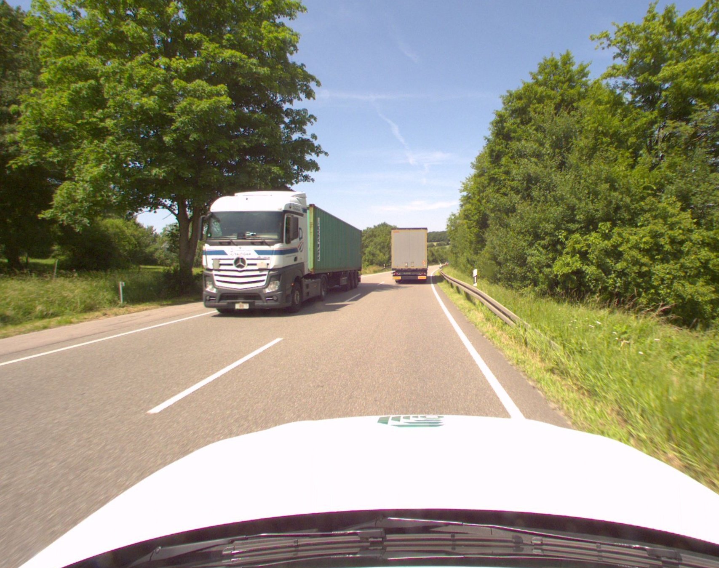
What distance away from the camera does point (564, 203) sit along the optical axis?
11788 mm

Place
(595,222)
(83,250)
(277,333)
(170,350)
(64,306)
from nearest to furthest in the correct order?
(170,350), (277,333), (595,222), (64,306), (83,250)

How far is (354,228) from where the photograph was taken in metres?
24.3

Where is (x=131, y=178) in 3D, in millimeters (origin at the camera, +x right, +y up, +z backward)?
(-9549, 4471, -18383)

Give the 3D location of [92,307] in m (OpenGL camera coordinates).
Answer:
(-10.34, -0.85, -17.46)

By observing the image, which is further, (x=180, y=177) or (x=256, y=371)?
(x=180, y=177)

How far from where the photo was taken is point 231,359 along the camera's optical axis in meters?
7.06

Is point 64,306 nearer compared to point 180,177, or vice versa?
point 64,306

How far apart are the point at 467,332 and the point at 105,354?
6822 millimetres

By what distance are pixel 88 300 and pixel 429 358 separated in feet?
52.3

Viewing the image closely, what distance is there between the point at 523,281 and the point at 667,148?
6.05 meters

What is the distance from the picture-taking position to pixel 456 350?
23.3 ft

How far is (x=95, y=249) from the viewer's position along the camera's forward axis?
129 ft

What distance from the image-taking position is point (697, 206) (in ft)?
33.4

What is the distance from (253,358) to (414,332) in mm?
3456

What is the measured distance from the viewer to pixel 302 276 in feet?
45.5

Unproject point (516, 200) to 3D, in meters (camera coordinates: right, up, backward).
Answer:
(5.70, 2.97, -14.06)

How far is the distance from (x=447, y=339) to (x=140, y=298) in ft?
53.1

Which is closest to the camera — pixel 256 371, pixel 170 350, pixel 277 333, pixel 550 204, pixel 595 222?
pixel 256 371

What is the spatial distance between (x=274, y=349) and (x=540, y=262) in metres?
9.34

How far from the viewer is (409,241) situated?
27541 mm

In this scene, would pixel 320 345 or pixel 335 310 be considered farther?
pixel 335 310

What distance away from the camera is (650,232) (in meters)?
10.3
